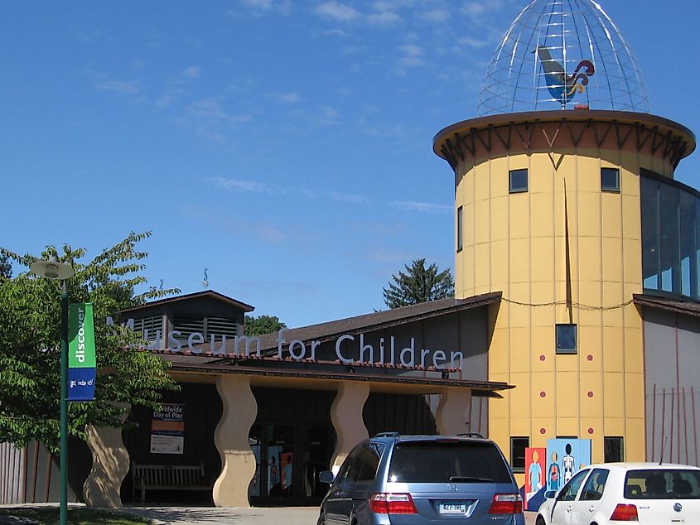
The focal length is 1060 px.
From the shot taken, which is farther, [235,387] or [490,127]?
[490,127]

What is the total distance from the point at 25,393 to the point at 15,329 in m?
1.22

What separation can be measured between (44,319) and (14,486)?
9.85 m

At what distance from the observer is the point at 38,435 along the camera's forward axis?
19953 millimetres

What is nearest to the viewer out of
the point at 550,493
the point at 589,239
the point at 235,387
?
the point at 550,493

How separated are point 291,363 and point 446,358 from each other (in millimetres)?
5608

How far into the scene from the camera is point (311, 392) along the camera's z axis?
3127 cm

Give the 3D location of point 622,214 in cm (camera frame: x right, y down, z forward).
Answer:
(853, -152, 3312)

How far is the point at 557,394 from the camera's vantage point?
107ft

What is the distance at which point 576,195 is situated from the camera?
32938 millimetres

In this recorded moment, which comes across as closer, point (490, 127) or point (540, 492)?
point (540, 492)

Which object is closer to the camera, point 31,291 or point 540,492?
point 31,291

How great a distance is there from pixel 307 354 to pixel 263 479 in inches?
160

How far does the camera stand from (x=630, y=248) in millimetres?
33125

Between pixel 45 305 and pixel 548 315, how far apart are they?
690 inches

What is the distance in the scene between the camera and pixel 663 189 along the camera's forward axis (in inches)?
1339

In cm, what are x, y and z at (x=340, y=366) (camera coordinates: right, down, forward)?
(-28, 296, 3009)

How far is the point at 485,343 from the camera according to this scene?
1326 inches

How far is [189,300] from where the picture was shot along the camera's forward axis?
1289 inches

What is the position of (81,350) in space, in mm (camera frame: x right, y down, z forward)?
(-4477, 1471, 17656)

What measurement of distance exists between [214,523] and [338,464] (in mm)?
7649

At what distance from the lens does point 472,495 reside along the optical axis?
1312 cm

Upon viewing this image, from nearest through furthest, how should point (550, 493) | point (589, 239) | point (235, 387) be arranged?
point (550, 493) < point (235, 387) < point (589, 239)
